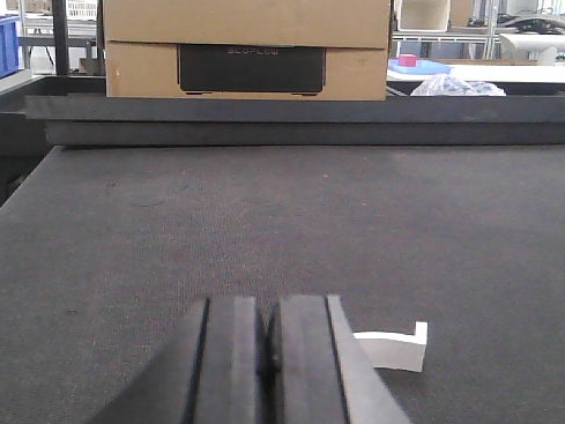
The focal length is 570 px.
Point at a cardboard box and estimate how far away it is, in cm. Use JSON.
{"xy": [208, 29], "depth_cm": 89.3}
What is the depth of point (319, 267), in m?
0.523
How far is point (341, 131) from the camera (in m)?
0.945
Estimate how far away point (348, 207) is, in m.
0.674
